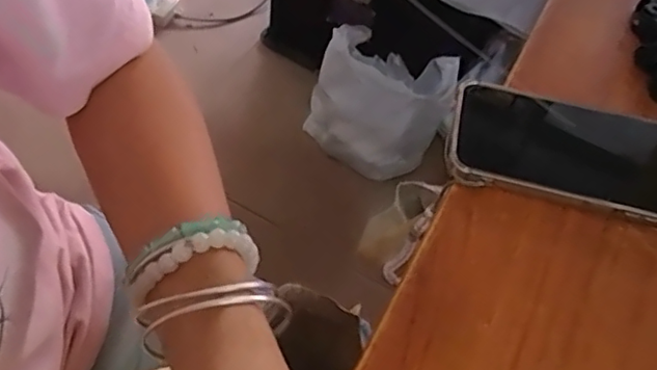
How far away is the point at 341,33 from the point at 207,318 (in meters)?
0.848

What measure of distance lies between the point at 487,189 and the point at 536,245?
44 millimetres

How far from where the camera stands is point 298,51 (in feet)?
3.968

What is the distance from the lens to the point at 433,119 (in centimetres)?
102.3

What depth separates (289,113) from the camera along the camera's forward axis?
1.202 m

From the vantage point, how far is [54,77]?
10.32 inches

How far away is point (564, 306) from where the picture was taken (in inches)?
13.16

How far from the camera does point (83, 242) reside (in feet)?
1.405

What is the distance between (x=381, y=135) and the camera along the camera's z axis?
1021mm

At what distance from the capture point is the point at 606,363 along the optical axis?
0.323m

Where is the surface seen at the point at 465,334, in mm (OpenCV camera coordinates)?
(70, 77, 321)

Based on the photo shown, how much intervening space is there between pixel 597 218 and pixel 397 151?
68.0 centimetres

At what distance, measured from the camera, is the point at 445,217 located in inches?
14.11

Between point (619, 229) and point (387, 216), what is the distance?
0.401 metres

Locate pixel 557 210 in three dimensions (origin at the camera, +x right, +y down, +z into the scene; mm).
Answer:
(135, 14, 369)

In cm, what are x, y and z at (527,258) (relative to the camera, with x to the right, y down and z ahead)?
(11.0, 4.0, 34.5)
